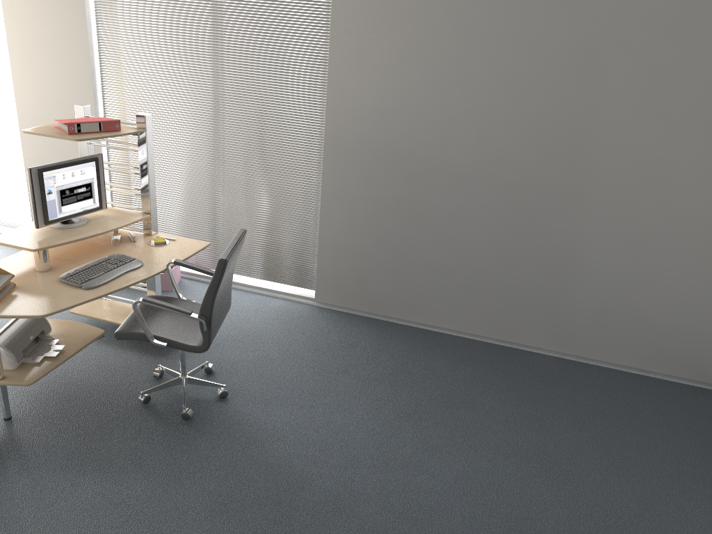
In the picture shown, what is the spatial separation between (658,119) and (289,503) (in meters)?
3.20

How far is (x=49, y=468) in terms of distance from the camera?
3210 millimetres

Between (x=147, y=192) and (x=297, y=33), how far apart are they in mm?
1554

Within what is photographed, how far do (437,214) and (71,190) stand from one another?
8.13 ft

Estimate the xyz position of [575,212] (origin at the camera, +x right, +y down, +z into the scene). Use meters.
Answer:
(1.52, -0.38, 4.26)

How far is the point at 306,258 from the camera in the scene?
5.09 metres

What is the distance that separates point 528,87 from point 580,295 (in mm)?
1528

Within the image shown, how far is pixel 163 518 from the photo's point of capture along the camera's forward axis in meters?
2.97

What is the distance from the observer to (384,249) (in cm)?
478

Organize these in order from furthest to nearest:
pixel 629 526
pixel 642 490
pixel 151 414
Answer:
pixel 151 414 > pixel 642 490 > pixel 629 526

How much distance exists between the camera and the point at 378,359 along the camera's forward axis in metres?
4.43

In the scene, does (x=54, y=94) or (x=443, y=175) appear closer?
(x=443, y=175)

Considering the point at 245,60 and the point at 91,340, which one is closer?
the point at 91,340

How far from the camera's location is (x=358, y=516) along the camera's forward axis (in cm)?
307

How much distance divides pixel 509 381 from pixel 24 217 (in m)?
4.64

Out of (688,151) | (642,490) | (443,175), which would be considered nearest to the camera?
(642,490)

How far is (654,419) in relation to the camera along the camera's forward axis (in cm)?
402

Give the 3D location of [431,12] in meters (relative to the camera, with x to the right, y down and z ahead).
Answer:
(0.50, -1.68, 4.06)

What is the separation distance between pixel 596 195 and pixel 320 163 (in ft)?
6.62

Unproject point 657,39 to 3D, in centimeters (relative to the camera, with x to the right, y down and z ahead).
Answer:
(183, -138, 375)

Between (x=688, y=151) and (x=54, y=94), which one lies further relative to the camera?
(x=54, y=94)

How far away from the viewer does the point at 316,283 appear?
5.07m

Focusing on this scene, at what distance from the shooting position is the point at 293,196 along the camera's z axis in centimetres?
492
